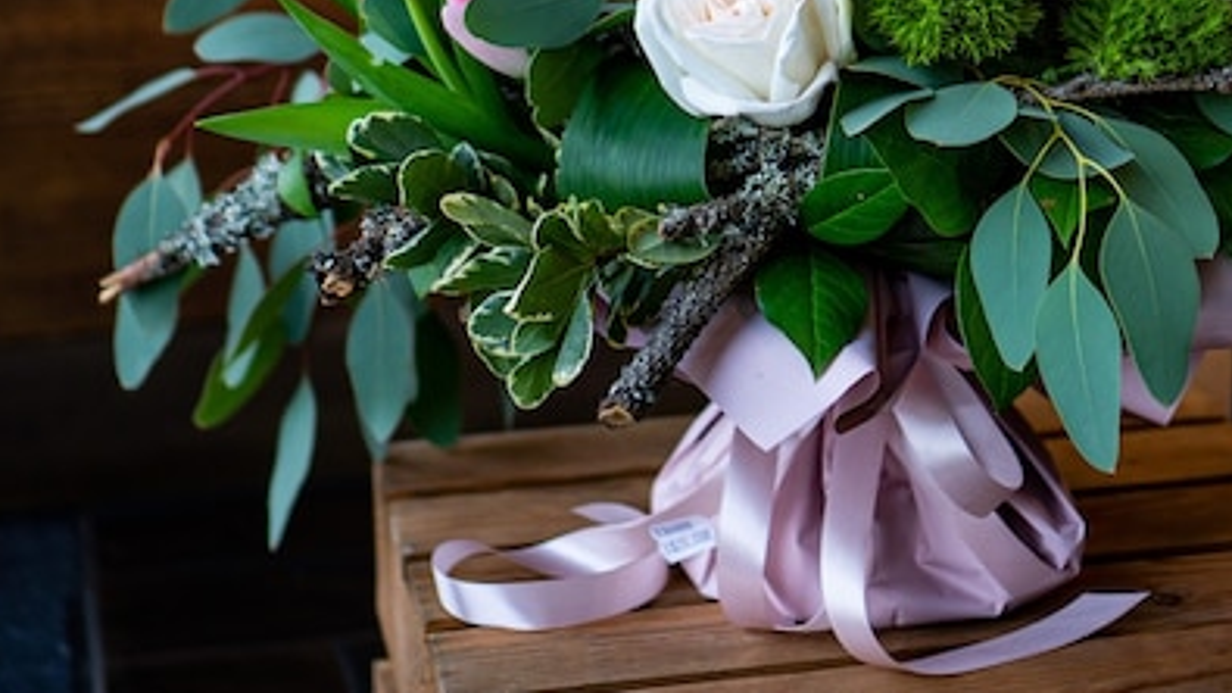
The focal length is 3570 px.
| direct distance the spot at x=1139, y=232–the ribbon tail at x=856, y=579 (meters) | 0.17 |
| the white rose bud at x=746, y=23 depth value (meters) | 1.14 |
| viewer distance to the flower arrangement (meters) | 1.16 |
